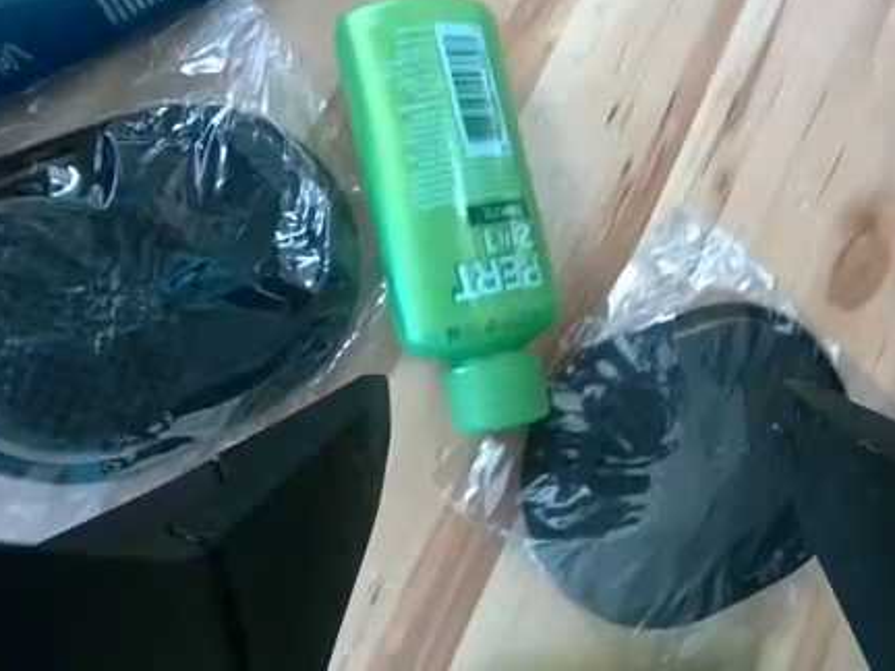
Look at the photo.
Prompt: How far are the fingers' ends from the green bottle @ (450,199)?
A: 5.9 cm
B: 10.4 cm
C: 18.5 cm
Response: A: 5.9 cm

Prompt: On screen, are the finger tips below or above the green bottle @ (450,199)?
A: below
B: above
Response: A: below

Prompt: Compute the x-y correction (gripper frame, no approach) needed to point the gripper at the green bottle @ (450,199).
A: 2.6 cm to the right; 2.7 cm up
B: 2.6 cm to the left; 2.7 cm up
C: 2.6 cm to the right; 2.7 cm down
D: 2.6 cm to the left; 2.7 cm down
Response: B: 2.6 cm to the left; 2.7 cm up

